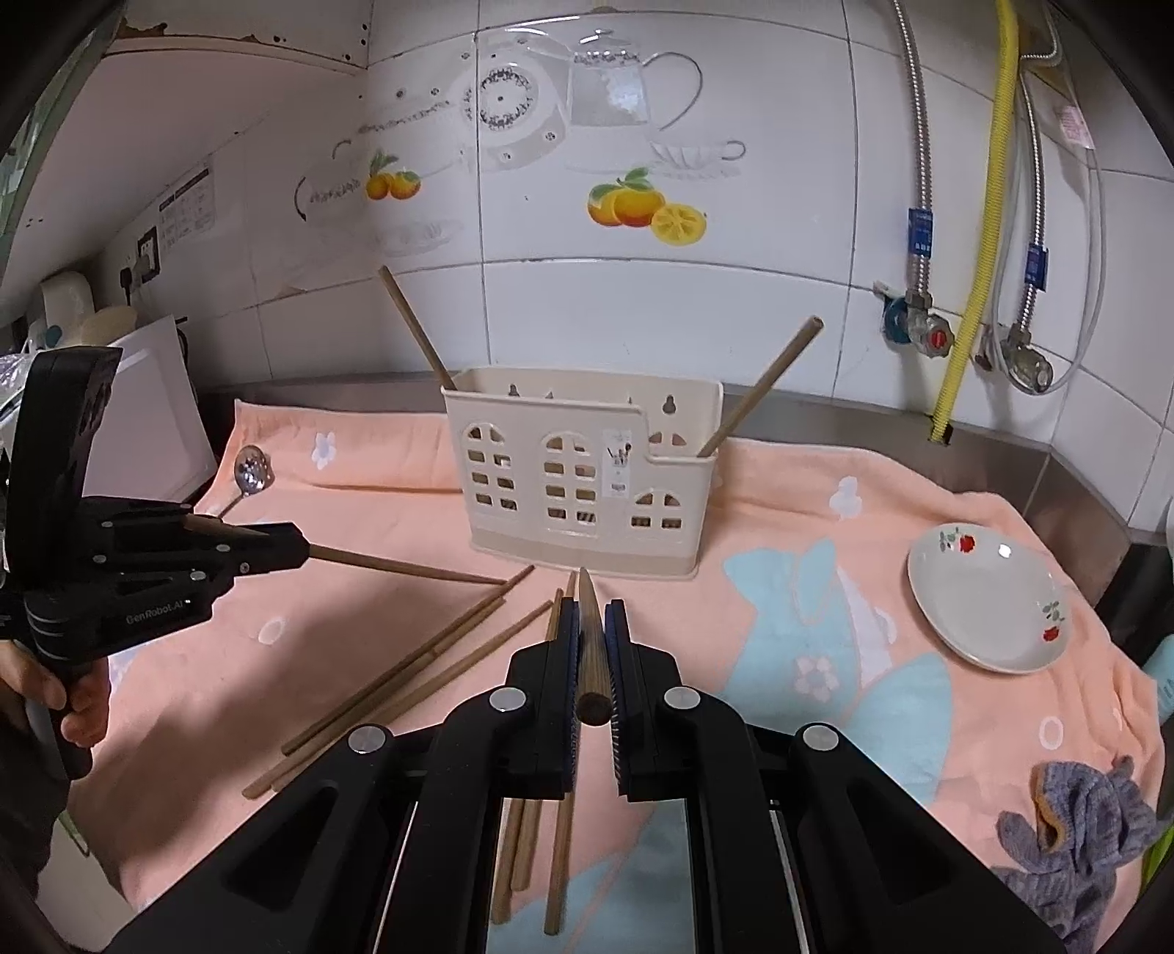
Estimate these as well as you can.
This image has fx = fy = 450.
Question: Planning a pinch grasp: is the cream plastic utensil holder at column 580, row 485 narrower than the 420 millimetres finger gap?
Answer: Yes

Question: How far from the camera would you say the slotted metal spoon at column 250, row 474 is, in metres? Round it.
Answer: 0.46 metres

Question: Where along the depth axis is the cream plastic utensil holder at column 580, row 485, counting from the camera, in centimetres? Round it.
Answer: 31 centimetres

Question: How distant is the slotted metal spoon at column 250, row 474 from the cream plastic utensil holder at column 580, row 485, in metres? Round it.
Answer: 0.45 metres

